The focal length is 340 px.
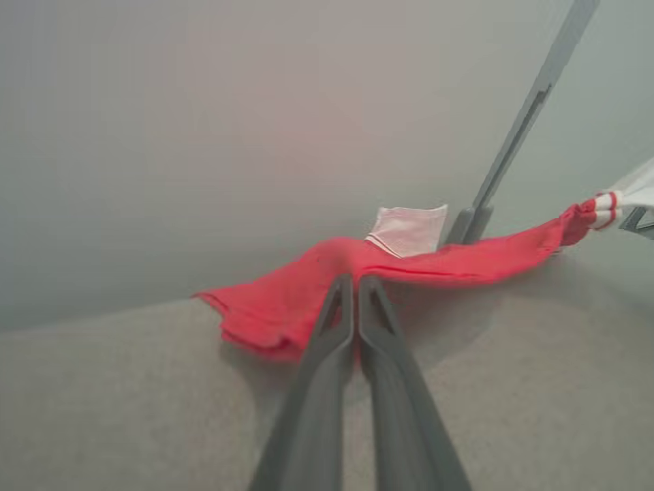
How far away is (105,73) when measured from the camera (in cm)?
29.0

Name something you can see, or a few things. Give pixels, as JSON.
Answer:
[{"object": "red garment", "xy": [281, 317]}, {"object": "counter", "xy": [539, 396]}]

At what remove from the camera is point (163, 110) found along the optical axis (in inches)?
12.86

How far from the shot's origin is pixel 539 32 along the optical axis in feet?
1.562

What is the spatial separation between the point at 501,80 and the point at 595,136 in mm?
367

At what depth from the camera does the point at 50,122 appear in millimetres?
294

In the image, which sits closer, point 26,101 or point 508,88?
point 26,101

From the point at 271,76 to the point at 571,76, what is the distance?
555mm

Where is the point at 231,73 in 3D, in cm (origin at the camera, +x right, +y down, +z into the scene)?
(-9.2, -16.7, 33.3)

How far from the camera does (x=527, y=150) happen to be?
0.625 metres

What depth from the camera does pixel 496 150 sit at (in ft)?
1.934

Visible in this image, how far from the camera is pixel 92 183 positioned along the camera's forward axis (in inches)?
13.30

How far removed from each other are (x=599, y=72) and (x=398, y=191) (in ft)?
1.549

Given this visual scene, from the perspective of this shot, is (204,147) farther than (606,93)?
No

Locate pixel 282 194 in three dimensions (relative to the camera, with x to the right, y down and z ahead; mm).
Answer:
(-56, -66, 441)

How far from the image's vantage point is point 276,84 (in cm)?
35.8

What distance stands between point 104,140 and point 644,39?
2.973 ft

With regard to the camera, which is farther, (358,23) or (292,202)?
(292,202)
